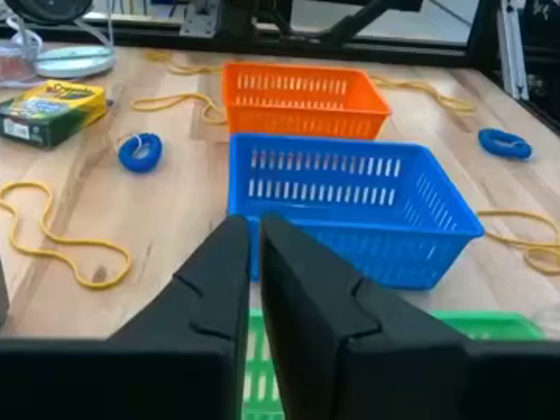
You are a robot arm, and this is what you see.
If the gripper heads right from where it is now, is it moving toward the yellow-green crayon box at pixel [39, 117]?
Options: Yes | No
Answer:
No
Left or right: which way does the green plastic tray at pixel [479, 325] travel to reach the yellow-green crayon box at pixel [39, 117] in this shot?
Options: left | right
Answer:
left
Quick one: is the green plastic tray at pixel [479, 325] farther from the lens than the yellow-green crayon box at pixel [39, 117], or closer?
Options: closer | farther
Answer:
closer
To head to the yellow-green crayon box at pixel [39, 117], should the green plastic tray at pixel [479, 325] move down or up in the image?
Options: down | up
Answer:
up
